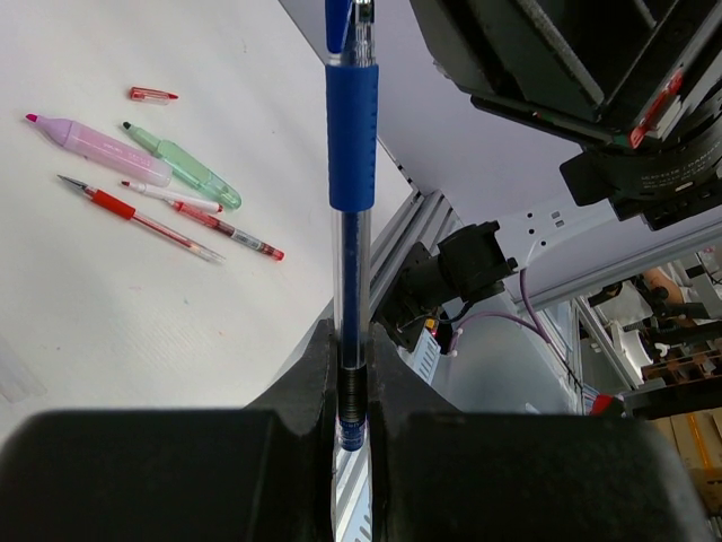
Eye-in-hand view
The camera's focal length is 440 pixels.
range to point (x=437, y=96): 0.76 metres
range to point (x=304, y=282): 0.46 metres
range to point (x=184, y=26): 0.48 metres
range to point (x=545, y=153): 0.75 metres
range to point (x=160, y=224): 0.35 metres
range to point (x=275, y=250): 0.44 metres
